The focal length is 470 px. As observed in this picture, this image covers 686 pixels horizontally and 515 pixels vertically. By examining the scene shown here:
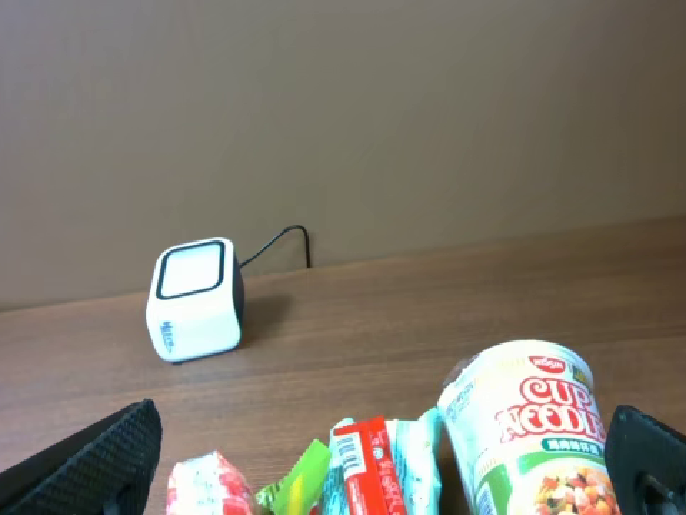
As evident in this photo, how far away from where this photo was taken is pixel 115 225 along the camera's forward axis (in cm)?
66.1

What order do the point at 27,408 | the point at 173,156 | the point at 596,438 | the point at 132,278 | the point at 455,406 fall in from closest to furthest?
the point at 596,438 → the point at 455,406 → the point at 27,408 → the point at 173,156 → the point at 132,278

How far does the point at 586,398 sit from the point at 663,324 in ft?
0.72

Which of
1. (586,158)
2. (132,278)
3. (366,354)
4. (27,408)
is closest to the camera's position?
(366,354)

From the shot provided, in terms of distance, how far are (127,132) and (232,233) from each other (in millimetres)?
178

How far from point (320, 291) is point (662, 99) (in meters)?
0.48

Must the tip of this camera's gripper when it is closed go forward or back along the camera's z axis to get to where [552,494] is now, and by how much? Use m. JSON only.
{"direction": "forward", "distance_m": 0.105}

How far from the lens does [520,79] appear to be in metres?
0.53

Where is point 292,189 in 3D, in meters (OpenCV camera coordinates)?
(-0.065, -0.089, 0.617)

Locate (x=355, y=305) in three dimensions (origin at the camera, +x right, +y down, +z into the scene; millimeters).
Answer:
(15, 55, 539)

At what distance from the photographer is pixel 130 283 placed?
2.298 ft

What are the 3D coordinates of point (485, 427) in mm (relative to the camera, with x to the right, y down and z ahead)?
(76, 90, 241)

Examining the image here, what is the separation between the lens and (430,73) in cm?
53.9

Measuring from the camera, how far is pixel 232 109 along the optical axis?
22.76 inches

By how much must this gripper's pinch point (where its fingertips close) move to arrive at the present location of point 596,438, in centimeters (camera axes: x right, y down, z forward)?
(12.0, 5.7, 12.9)

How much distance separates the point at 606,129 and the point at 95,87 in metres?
0.63

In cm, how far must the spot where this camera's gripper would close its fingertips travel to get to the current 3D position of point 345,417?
29.6

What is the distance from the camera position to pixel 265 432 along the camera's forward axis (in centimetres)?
38.0

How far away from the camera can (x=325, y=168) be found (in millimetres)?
601

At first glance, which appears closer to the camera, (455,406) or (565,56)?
(455,406)

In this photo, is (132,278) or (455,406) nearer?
(455,406)

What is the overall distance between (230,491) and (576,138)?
543 mm

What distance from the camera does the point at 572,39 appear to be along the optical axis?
509 mm

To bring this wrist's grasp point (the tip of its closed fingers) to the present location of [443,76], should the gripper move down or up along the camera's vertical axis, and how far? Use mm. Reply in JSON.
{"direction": "up", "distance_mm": 249}

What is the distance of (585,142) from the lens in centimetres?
55.8

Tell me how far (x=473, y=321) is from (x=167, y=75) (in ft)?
1.49

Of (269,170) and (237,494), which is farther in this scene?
(269,170)
